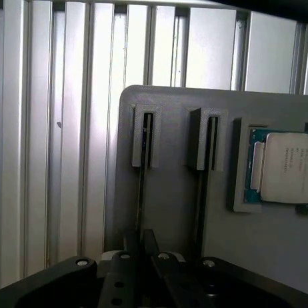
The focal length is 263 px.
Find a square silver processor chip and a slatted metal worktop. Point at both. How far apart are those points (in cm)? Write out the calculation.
Square silver processor chip: at (288, 166), depth ≈ 15.5 cm
Slatted metal worktop: at (6, 166), depth ≈ 17.8 cm
Difference in the image plane ≈ 17.8 cm
Depth difference = 17.8 − 15.5 = 2.3 cm
Distance = √(difference in the image plane² + depth difference²) = √(17.8² + 2.3²) = 17.9 cm
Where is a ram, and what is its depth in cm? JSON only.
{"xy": [141, 194], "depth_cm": 16.7}
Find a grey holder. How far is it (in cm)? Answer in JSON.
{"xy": [172, 199], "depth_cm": 17.1}
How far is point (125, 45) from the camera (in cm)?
17.2
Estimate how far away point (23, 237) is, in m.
0.182
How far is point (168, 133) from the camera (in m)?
0.167
